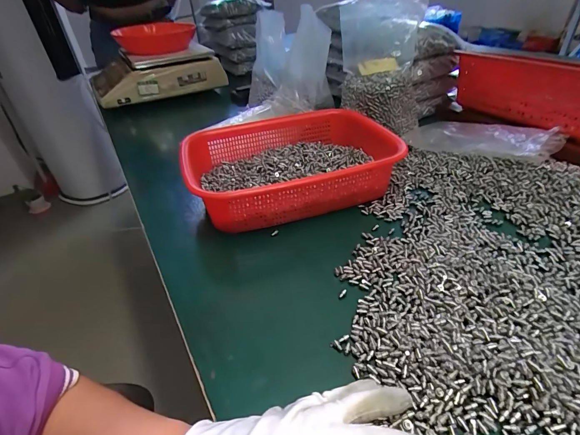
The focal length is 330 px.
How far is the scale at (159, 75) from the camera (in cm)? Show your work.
Opposite edges: (91, 84), (220, 62)
Actual size ≈ 39.9 cm
Size in the image = √((220 − 91)² + (84 − 62)²) = 131 px
Distance from the camera = focal length × actual size / size in the image = 330 × 39.9 / 131 = 100.5 cm
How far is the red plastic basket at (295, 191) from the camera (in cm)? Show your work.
Opposite edges: (185, 186), (407, 147)
Actual size ≈ 32.8 cm
Size in the image = √((407 − 185)² + (186 − 147)²) = 225 px
Distance from the camera = focal length × actual size / size in the image = 330 × 32.8 / 225 = 48.1 cm
